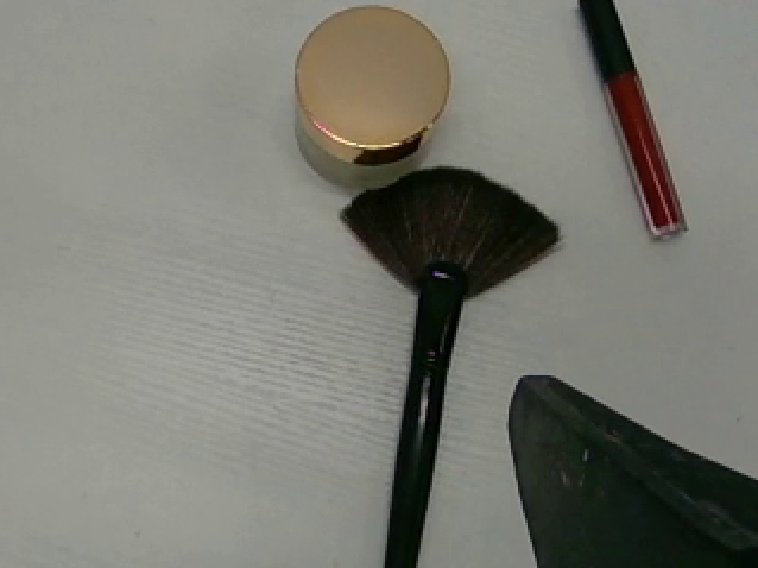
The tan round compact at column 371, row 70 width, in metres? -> 0.053 m
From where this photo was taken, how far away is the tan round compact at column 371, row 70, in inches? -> 12.8 in
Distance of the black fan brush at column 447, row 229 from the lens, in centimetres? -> 34.9 cm
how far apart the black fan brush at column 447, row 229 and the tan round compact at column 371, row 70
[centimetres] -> 6.7 cm
